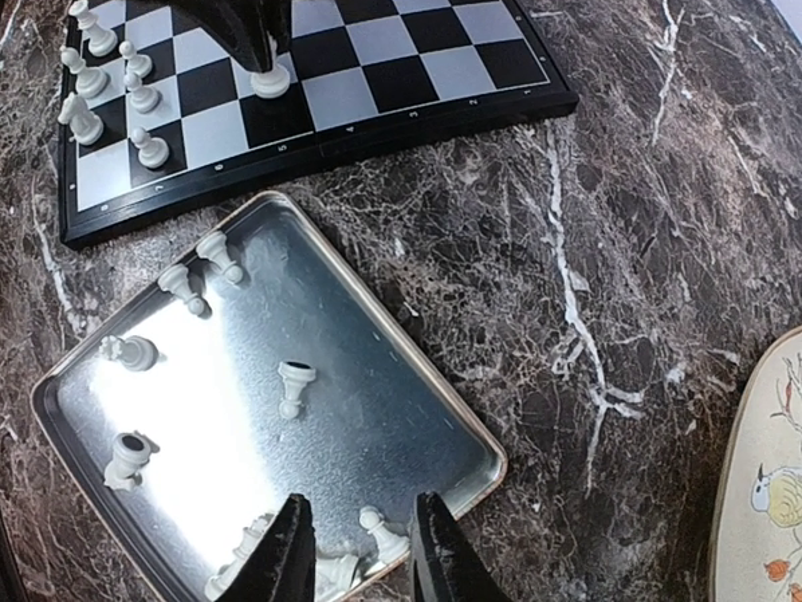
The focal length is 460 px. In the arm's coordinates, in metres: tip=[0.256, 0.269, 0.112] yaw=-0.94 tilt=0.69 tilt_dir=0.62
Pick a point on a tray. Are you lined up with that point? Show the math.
Tray: pixel (382, 433)
Spot straight below the gripper: (362, 455)
Offset right in the picture: about 0.009 m
Offset up in the picture: about 0.009 m
Picture right, in the arm's axes = (cos(yaw), sin(yaw)) = (cos(-0.94), sin(-0.94)) = (0.590, -0.808)
Picture up, in the arm's axes = (-sin(yaw), cos(yaw)) = (0.808, 0.590)
Move = offset right * picture right + offset up * picture up = 0.009 * (0.590, -0.808) + 0.009 * (0.808, 0.590) = (0.013, -0.002) m
Target = tip + move = (0.256, 0.269) + (0.013, -0.002) = (0.269, 0.267) m
Distance to move = sqrt(0.013^2 + (-0.002)^2) = 0.013 m
Lined up (within 0.02 m)? 0.013 < 0.02, so yes
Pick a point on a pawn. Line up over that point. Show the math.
Pawn: pixel (145, 95)
Spot straight below the gripper: (362, 455)
Offset right in the picture: about -0.111 m
Offset up in the picture: about 0.173 m
Picture right, in the arm's axes = (cos(yaw), sin(yaw)) = (cos(-0.94), sin(-0.94)) = (0.590, -0.808)
Picture up, in the arm's axes = (-sin(yaw), cos(yaw)) = (0.808, 0.590)
Move = offset right * picture right + offset up * picture up = -0.111 * (0.590, -0.808) + 0.173 * (0.808, 0.590) = (0.074, 0.192) m
Target = tip + move = (0.256, 0.269) + (0.074, 0.192) = (0.330, 0.461) m
Distance to move = sqrt(0.074^2 + 0.192^2) = 0.206 m
Lined up to begin with (within 0.02 m)? 0.206 >= 0.02, so no
